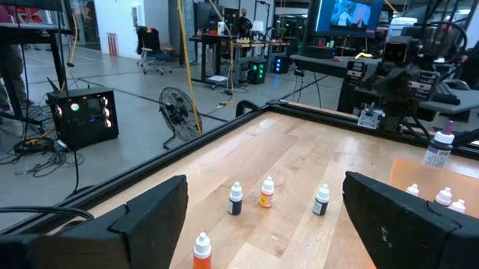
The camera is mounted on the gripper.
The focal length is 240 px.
Prompt: I want a half-size crop that includes the tiny white-capped bottle at x=322, y=201. Which half do I discard, right or left?
Response: left

Prompt: To move the tiny white-capped bottle at x=322, y=201 onto the spot of the orange bottle at x=202, y=256 by the shortest path, which way does it go in the image, right or left?
Response: left

Prompt: If the photo were rotated 90 degrees clockwise, which would be further right: the tiny white-capped bottle at x=322, y=201 or the orange bottle at x=202, y=256?
Response: the tiny white-capped bottle

